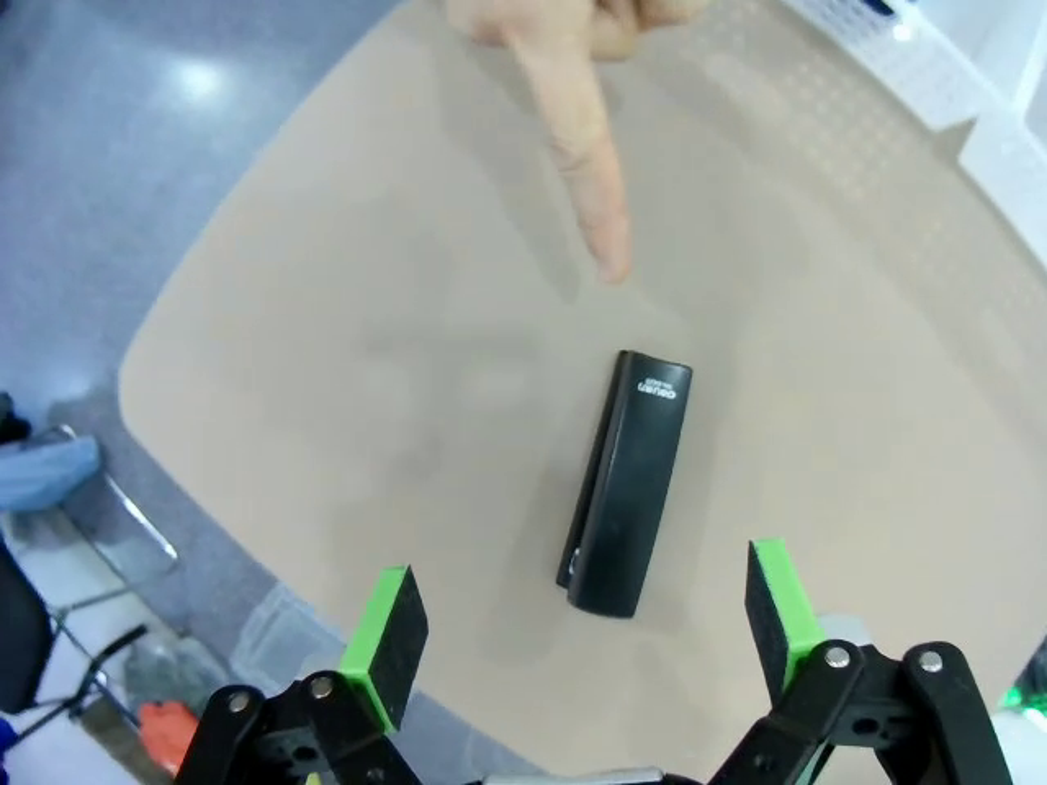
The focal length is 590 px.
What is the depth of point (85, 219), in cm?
122.7
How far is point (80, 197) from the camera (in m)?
1.226
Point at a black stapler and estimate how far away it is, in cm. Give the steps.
Position in the image: (625, 481)
Opposite edges: (591, 611), (659, 361)
Size in the image = √((659 - 591)² + (611 - 361)²) = 259 px
True size ≈ 10.9 cm
Depth = focal length · true size / size in the image = 590 · 10.9 / 259 = 24.8 cm
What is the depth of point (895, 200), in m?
0.276
